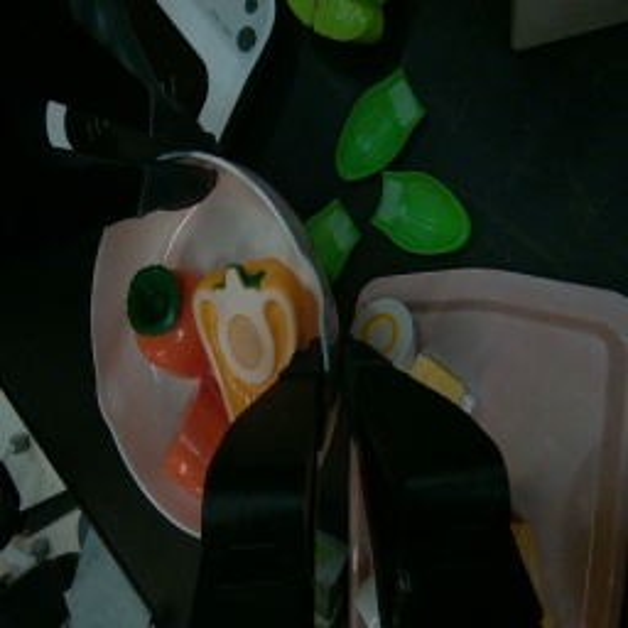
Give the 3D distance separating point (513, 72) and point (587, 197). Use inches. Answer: approximately 2.4 in
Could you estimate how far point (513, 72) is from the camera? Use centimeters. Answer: approximately 19.9 cm
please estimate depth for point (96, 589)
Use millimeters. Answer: approximately 561 mm
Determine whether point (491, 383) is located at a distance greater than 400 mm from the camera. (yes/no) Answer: no
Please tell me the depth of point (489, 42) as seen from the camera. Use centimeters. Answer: approximately 20.3 cm
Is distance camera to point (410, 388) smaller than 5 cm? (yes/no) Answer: no
